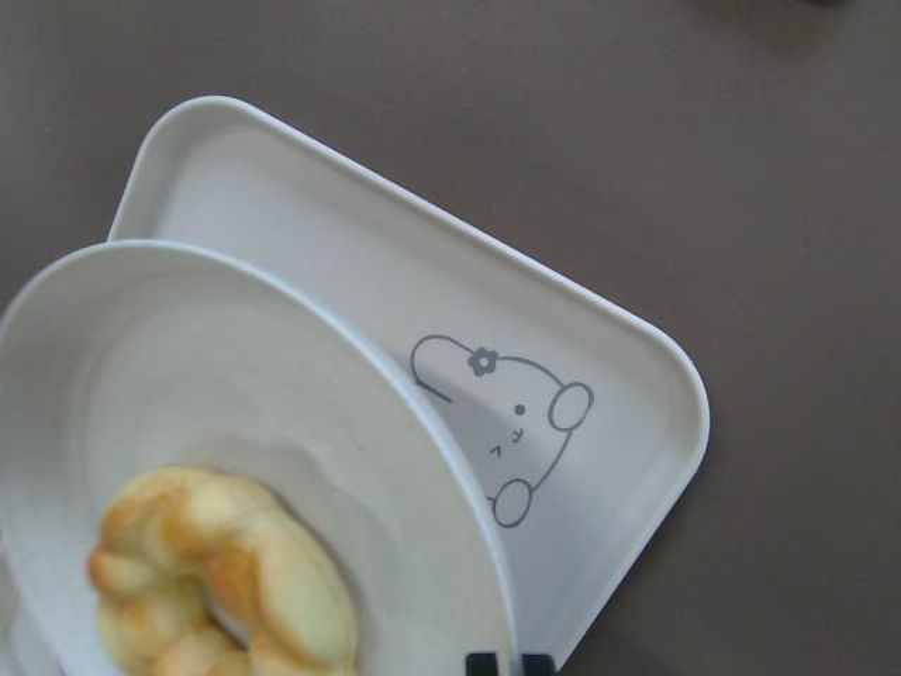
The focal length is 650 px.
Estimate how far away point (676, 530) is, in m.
0.218
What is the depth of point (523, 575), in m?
0.230
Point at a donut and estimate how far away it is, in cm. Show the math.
Position in the image: (214, 583)
Endpoints: (87, 571), (337, 571)
Apparent size = 337 - 87 = 250 px
Physical size ~ 7.7 cm
Depth = focal length * physical size / apparent size = 650 * 7.7 / 250 = 20.0 cm
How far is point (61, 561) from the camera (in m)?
0.223
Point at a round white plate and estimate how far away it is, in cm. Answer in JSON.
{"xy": [151, 352], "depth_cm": 20.6}
